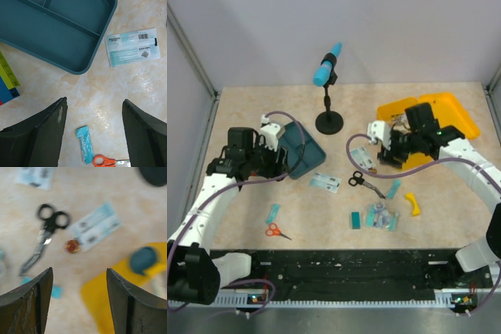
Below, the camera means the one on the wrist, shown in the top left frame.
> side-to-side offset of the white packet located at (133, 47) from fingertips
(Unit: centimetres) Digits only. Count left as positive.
-7.6
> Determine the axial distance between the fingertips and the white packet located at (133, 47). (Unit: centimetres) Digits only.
15.7
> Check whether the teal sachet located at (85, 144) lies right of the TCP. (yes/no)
no
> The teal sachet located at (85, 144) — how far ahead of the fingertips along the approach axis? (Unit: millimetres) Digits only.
14
